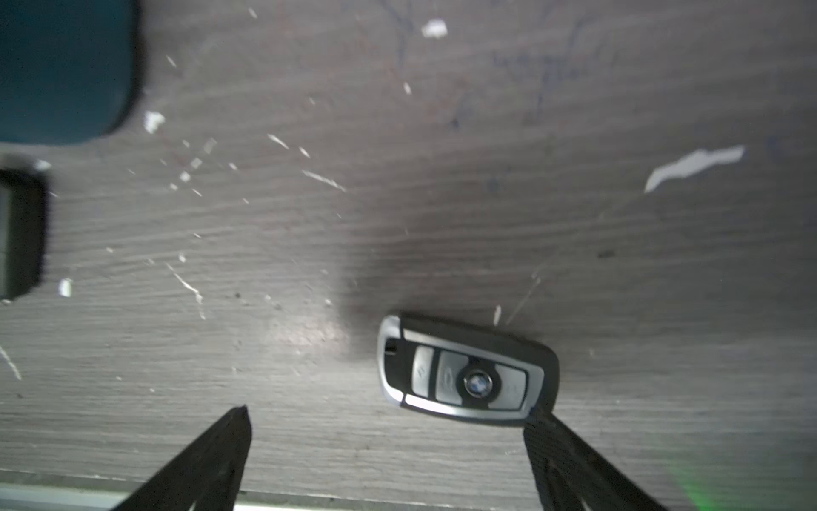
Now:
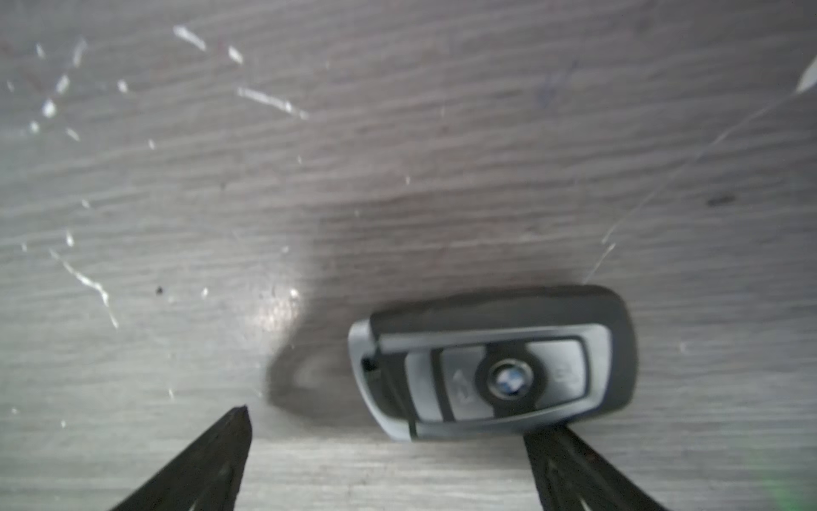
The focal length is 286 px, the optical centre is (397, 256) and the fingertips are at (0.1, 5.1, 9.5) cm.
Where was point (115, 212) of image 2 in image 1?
[216, 242]
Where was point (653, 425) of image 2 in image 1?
[576, 410]
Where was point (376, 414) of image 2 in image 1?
[384, 382]
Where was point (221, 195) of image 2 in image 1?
[286, 235]
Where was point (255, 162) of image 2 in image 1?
[310, 216]
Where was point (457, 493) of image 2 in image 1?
[436, 459]
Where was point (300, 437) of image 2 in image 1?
[323, 408]
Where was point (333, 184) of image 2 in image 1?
[359, 231]
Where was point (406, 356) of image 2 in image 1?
[418, 347]
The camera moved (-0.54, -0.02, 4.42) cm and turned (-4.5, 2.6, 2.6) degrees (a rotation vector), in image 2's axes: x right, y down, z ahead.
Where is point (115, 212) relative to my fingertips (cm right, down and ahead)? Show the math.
Match in image 1: (216, 242)
Lens distortion: small
Without the rotation = (216, 242) rotated by (4.5, -2.6, -2.6) degrees = (195, 227)
Parallax in x = 195 - 115 = 80 px
Pixels from centre = 195 - 397 = -202 px
Depth = (focal length * move right - pixels from centre * move ahead) / parallax = (286 * (-0.54) - (-202) * 4.42) / 80 = (-154.44 - (-892.84)) / 80 = 738.4 / 80 = 9.2 cm
Right of the camera = (x - centre x) * depth / focal length = (115 - 397) * 9.2 / 286 = -9.1 cm
Down from the camera = (y - centre y) * depth / focal length = (212 - 256) * 9.2 / 286 = -1.4 cm
Offset = (right, down, depth) - fingertips = (-9.1, -1.4, 9.2) - (0.1, 5.1, 9.5) = (-9.2, -6.5, -0.3) cm
Between the fingers? no
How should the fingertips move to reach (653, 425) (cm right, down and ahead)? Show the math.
Match in image 1: (576, 410)
Lens distortion: small
Without the rotation = (576, 410) rotated by (4.5, -2.6, -2.6) degrees = (558, 371)
Parallax in x = 558 - 653 = -95 px
Pixels from centre = 558 - 397 = 161 px
Depth = (focal length * move right - pixels from centre * move ahead) / parallax = (286 * (-0.54) - 161 * 4.42) / (-95) = (-154.44 - 711.62) / (-95) = -866.06 / (-95) = 9.1 cm
Right of the camera ~ 8.2 cm
Down from the camera ~ 5.0 cm
Offset = (right, down, depth) - fingertips = (8.2, 5.0, 9.1) - (0.1, 5.1, 9.5) = (8.1, -0.1, -0.4) cm
Between the fingers? no
